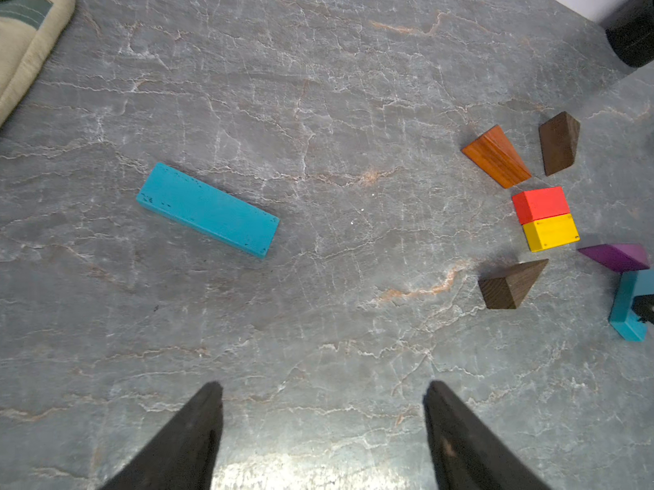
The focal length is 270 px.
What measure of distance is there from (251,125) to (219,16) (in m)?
0.101

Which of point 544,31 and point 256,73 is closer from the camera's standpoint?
point 256,73

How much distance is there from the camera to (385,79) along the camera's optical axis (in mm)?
283

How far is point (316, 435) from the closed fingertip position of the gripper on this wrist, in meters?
0.124

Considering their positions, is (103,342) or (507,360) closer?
(103,342)

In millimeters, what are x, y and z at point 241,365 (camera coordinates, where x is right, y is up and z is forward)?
(-59, -77, 188)

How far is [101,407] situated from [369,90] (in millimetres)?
312

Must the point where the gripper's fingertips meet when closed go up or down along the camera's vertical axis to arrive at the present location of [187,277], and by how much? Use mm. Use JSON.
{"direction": "up", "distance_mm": 28}

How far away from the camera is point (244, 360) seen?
18.9 centimetres

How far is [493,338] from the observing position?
0.847ft

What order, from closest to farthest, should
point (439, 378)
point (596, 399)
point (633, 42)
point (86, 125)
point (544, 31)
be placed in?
1. point (86, 125)
2. point (439, 378)
3. point (596, 399)
4. point (544, 31)
5. point (633, 42)

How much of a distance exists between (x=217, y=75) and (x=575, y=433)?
17.30 inches

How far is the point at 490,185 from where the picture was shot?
298 mm

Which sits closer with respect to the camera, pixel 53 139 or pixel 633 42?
pixel 53 139

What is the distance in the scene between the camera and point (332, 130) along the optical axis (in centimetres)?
24.9

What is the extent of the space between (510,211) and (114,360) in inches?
14.41

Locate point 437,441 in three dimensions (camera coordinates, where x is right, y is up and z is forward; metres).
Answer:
(0.036, -0.060, 0.092)

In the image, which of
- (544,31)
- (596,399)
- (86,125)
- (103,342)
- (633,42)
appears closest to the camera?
(103,342)

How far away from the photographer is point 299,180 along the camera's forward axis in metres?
0.229

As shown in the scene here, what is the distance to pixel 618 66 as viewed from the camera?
1.456ft

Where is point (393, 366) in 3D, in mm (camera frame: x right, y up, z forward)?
(52, -90, 222)

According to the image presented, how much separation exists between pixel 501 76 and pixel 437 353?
0.323 meters

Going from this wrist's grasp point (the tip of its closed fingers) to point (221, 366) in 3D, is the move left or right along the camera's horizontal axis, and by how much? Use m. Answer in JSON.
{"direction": "left", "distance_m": 0.068}

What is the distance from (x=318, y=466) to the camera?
190mm

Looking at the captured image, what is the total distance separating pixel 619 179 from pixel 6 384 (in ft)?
2.072

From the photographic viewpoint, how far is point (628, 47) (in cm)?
43.9

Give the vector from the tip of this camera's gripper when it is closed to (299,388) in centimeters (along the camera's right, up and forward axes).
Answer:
(-1.7, -4.6, 10.1)
